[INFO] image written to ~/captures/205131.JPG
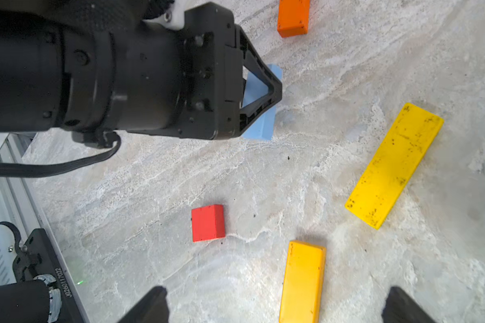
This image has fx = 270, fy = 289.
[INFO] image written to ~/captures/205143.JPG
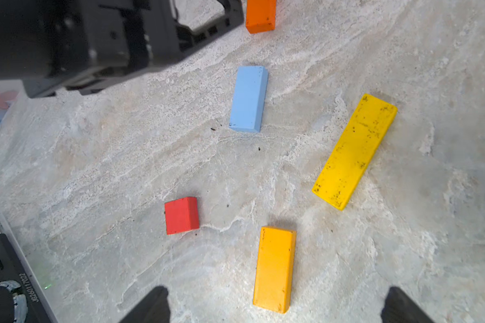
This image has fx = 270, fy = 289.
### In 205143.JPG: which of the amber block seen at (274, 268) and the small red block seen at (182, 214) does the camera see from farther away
The small red block is deeper.

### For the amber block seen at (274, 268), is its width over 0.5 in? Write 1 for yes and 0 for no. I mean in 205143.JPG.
1

